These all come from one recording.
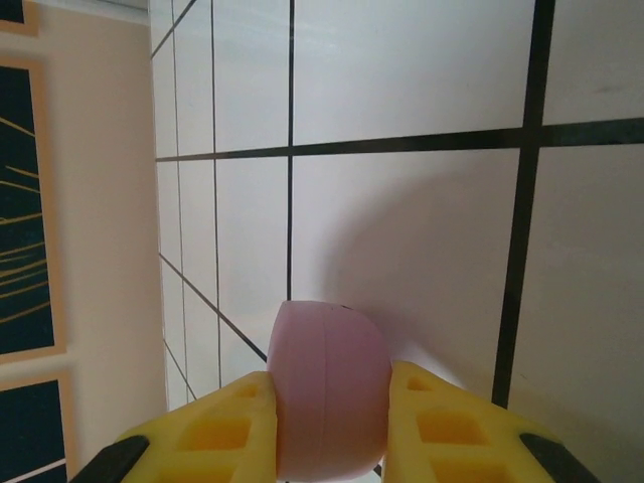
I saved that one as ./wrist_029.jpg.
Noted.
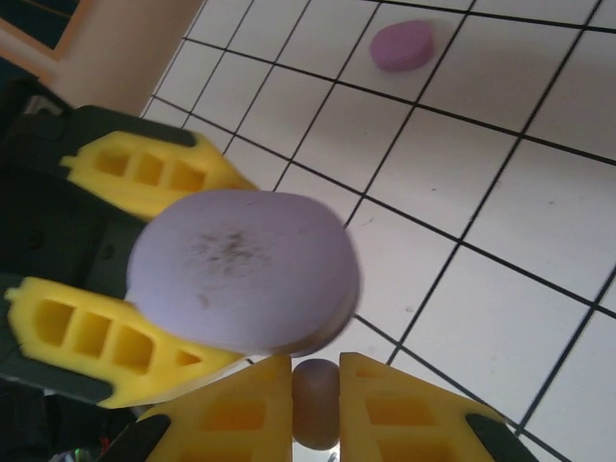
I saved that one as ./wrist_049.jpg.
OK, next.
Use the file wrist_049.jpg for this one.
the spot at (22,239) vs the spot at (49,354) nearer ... The spot at (49,354)
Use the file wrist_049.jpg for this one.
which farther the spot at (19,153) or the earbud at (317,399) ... The spot at (19,153)
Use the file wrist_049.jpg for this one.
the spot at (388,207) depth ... 35.1 cm
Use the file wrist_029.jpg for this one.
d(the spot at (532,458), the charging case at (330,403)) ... 3.8 cm
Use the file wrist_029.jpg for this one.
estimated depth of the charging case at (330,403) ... 8.2 cm
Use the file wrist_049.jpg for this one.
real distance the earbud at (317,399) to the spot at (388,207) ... 28.5 cm
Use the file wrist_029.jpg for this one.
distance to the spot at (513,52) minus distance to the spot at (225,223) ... -15.7 cm
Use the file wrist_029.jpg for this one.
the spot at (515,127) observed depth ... 7.9 cm
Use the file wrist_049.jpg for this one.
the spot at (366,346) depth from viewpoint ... 33.0 cm
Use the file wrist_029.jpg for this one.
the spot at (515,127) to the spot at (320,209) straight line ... 7.7 cm
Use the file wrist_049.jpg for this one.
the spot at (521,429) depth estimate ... 26.3 cm
